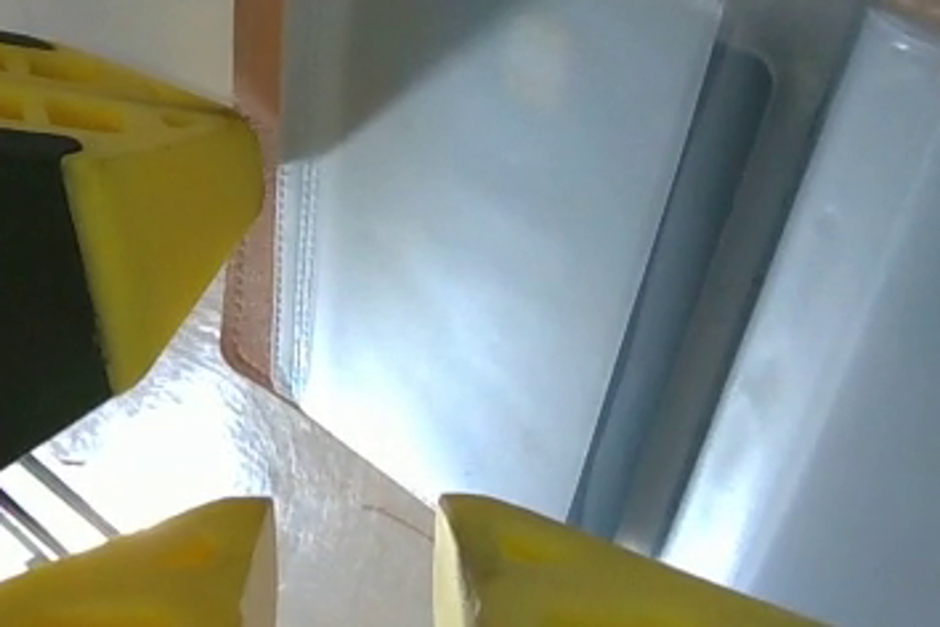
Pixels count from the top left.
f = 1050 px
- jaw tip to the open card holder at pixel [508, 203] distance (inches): 2.1
